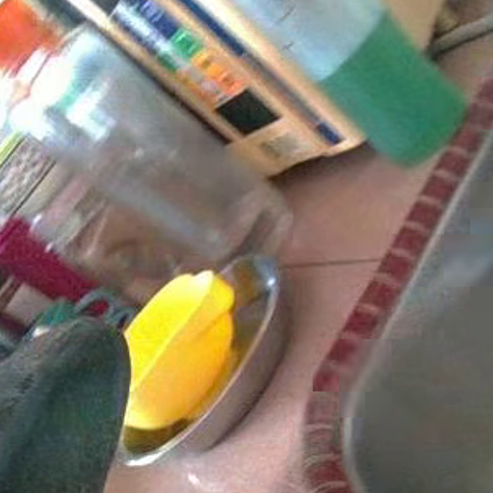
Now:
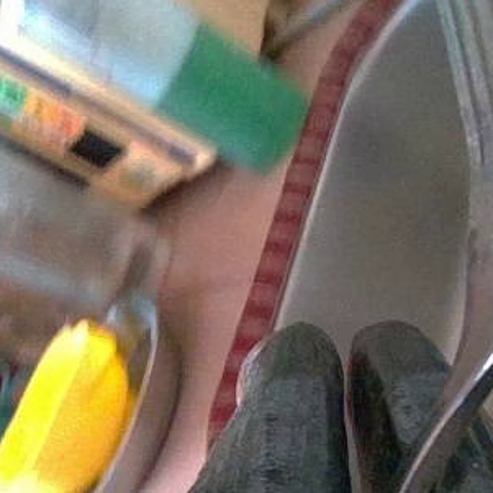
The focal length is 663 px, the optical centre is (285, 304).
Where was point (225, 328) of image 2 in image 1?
[338, 305]
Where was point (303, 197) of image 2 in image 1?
[444, 194]
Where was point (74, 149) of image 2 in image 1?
[226, 106]
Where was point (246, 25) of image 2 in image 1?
[417, 22]
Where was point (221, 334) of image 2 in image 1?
[334, 311]
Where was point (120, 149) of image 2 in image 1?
[271, 115]
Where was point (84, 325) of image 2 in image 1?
[209, 270]
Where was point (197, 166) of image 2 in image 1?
[340, 145]
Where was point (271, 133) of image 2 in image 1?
[424, 128]
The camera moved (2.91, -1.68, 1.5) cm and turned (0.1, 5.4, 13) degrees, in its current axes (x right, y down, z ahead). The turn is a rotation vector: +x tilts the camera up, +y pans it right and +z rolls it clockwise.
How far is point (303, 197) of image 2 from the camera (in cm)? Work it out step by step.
Match in image 1: (444, 194)
Lens distortion: small
Without the rotation = (444, 194) rotated by (-0.1, -5.4, -13) degrees = (352, 172)
Parallax in x = 352 − 303 = 49 px
Pixels from centre = 352 − 285 = 67 px
Depth = (focal length × move right − pixels from centre × move ahead) ÷ parallax = (663 × 2.91 − 67 × 1.5) ÷ 49 = (1929.33 − 100.5) ÷ 49 = 1828.83 ÷ 49 = 37.3 cm
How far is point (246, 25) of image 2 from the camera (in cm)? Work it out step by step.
Match in image 1: (417, 22)
Lens distortion: small
Without the rotation = (417, 22) rotated by (-0.1, -5.4, -13) degrees = (288, 11)
Parallax in x = 288 − 246 = 42 px
Pixels from centre = 288 − 285 = 3 px
Depth = (focal length × move right − pixels from centre × move ahead) ÷ parallax = (663 × 2.91 − 3 × 1.5) ÷ 42 = (1929.33 − 4.5) ÷ 42 = 1924.83 ÷ 42 = 45.8 cm
